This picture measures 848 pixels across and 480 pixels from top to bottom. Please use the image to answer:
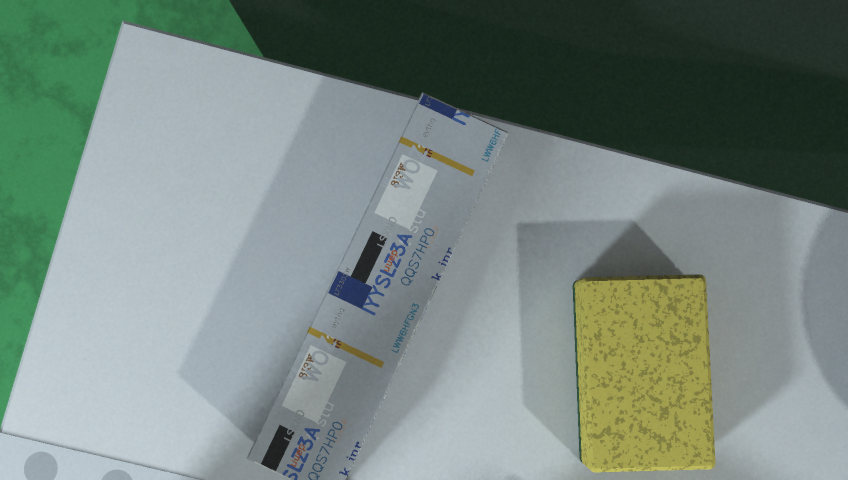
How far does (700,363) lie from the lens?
0.469 meters

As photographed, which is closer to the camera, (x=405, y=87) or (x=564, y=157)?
(x=564, y=157)

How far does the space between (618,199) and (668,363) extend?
9.0cm

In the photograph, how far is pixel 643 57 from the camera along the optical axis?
24.24 inches

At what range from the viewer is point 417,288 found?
464 millimetres

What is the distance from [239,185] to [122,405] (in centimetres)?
12.7

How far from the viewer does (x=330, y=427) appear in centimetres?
45.8

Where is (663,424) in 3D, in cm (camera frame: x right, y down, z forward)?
(11.4, 8.8, 46.6)

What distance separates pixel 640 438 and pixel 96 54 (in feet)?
3.686

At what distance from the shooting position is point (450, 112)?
0.471 m

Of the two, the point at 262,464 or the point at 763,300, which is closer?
the point at 262,464

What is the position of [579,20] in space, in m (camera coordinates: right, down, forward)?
(0.092, -0.130, 0.580)

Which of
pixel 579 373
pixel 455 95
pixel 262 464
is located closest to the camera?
pixel 262 464

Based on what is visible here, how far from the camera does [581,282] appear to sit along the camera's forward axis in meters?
0.474

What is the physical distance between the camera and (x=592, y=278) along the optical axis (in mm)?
474

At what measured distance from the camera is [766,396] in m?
0.498

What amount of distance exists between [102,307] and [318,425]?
0.134m
